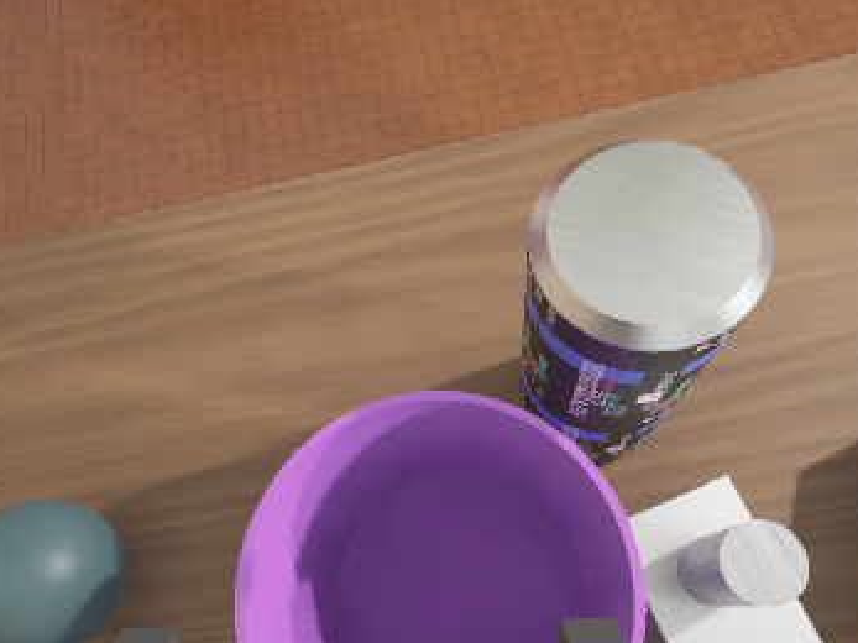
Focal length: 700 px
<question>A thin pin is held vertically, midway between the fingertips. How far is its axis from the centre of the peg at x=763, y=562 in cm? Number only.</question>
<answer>9.2</answer>
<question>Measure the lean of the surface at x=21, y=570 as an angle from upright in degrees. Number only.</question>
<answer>68</answer>
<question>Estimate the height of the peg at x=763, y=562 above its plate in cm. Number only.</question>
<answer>4.8</answer>
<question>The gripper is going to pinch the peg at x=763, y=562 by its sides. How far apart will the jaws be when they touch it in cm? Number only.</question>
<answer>2.2</answer>
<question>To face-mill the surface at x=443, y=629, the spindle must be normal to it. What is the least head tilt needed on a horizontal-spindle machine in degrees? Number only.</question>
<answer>90</answer>
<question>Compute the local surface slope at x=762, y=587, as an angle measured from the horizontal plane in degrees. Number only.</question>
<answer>0</answer>
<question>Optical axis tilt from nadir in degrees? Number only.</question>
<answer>23</answer>
